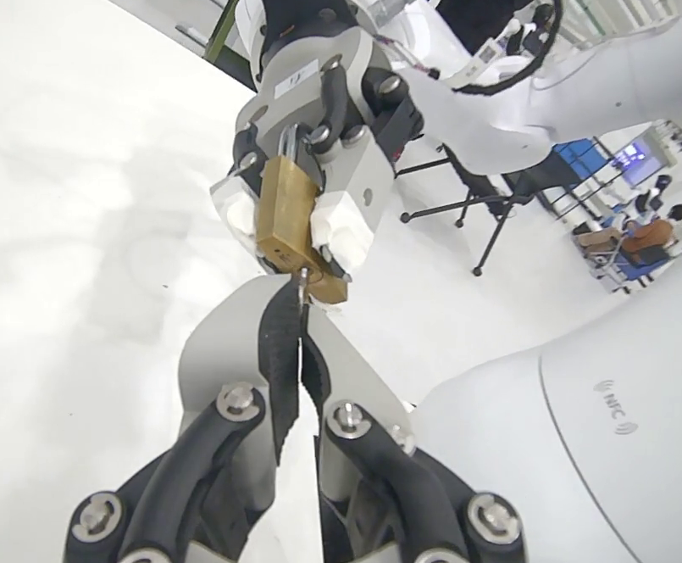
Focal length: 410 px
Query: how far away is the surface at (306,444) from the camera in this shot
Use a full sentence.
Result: The surface at (306,444) sits 314 millimetres from the camera.
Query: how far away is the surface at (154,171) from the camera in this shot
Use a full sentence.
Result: The surface at (154,171) sits 384 millimetres from the camera.
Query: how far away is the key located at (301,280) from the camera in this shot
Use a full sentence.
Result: The key located at (301,280) sits 128 millimetres from the camera.
